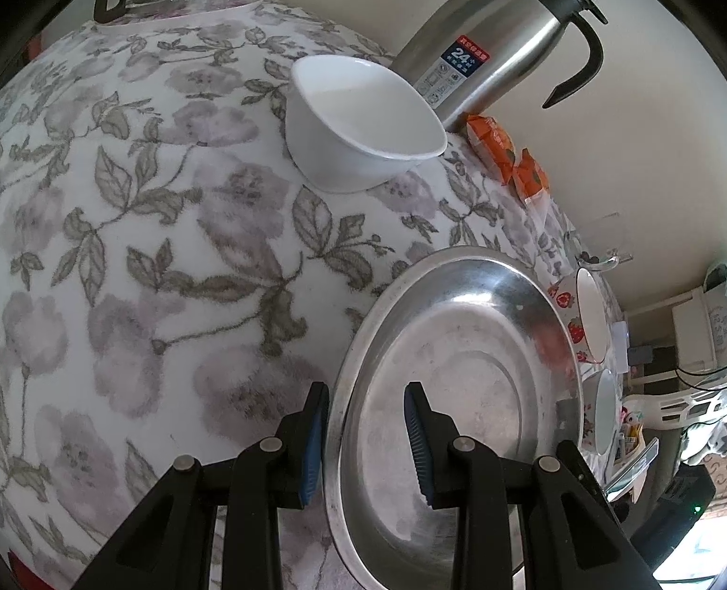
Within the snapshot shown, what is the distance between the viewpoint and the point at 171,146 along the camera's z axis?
0.146 metres

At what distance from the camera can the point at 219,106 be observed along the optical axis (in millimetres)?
170

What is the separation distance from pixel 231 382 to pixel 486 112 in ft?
1.665

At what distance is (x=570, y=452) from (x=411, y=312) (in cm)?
18.7

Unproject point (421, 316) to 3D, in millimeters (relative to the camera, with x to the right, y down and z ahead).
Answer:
(34, 12, 165)

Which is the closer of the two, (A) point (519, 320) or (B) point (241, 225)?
(B) point (241, 225)

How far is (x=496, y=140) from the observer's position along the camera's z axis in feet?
0.944

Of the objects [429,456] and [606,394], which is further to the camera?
[606,394]

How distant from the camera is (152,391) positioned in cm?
11.3

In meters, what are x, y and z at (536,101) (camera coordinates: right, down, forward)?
(0.274, -0.318, 0.324)

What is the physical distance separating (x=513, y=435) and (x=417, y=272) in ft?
0.534

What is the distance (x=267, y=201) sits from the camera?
0.171 meters

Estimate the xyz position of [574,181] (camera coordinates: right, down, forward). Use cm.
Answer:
(39.4, -22.2, 40.9)

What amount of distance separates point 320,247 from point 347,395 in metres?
0.104

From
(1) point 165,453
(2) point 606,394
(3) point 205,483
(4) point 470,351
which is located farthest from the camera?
(2) point 606,394

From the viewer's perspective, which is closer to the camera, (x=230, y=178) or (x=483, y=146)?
(x=230, y=178)

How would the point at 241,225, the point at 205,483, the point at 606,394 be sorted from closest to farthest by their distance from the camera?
1. the point at 205,483
2. the point at 241,225
3. the point at 606,394

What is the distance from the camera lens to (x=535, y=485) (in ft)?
0.193

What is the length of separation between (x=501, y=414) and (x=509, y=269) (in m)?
0.107

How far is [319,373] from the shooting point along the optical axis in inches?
6.23

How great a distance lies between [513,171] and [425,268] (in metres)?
0.269

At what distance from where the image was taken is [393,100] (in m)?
0.195

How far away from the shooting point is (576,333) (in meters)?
0.232
